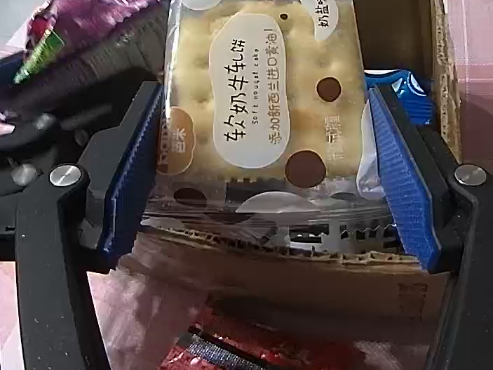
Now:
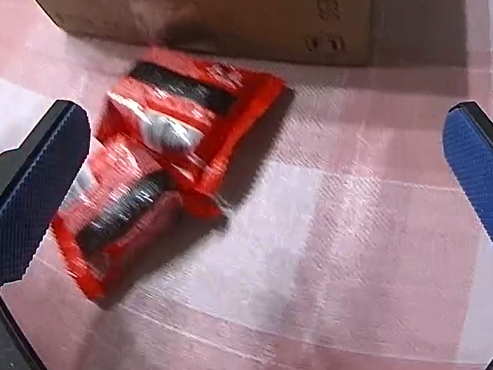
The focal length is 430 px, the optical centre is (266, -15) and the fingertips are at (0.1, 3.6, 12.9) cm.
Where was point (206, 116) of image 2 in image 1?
out of view
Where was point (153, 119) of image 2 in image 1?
out of view
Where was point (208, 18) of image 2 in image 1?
[268, 296]
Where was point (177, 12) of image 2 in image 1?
[232, 289]
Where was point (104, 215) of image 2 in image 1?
out of view
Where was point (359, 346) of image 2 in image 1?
out of view
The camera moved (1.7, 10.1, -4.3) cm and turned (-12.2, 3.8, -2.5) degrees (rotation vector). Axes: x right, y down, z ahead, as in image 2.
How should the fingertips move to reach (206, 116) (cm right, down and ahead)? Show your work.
In image 1: out of view, so can't triangulate
Estimated depth ~ 22.4 cm
Right of the camera ~ -3.3 cm
Down from the camera ~ 7.1 cm
Offset = (right, down, depth) - fingertips = (-3.3, 7.1, 22.4) - (0.1, 3.6, 12.9) = (-3.4, 3.5, 9.5) cm
Between the fingers? no
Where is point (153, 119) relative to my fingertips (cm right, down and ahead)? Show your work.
In image 1: out of view, so can't triangulate
Estimated depth ~ 22.6 cm
Right of the camera ~ -6.3 cm
Down from the camera ~ 7.5 cm
Offset = (right, down, depth) - fingertips = (-6.3, 7.5, 22.6) - (0.1, 3.6, 12.9) = (-6.4, 3.9, 9.7) cm
Between the fingers? no
